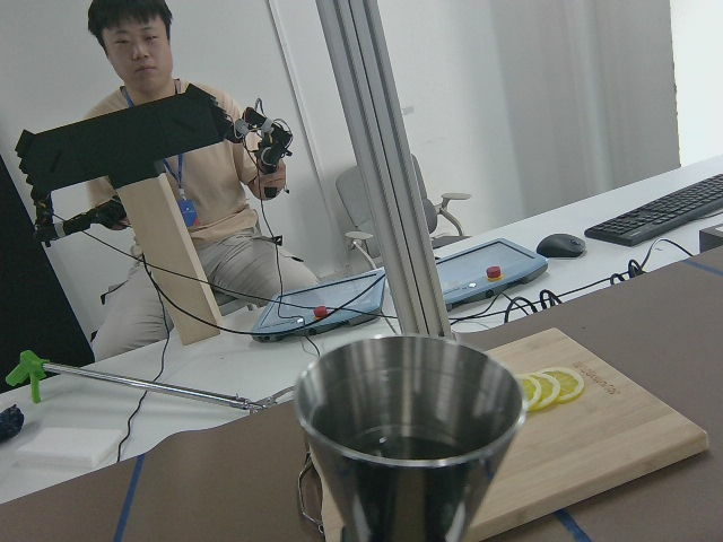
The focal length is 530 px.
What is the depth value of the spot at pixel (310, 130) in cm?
about 248 centimeters

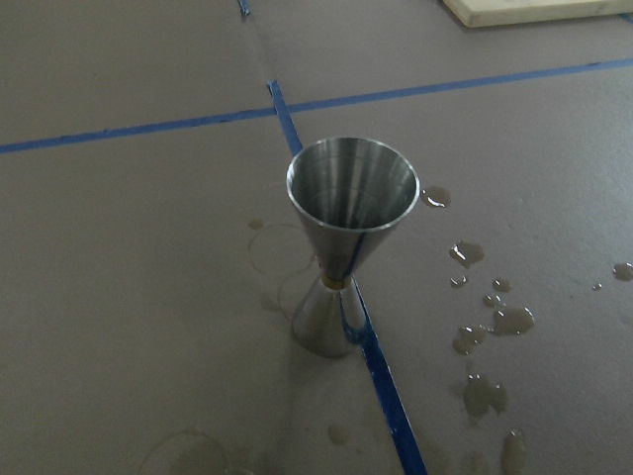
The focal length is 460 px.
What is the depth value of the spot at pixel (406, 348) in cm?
about 25 centimeters

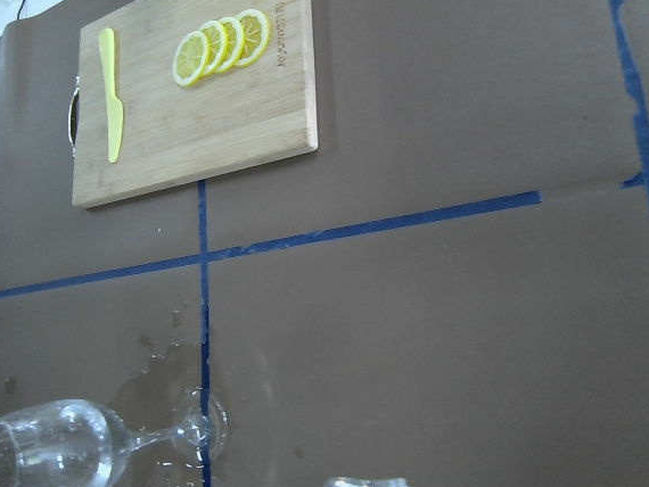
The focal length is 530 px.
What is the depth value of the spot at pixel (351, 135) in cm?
about 48 centimeters

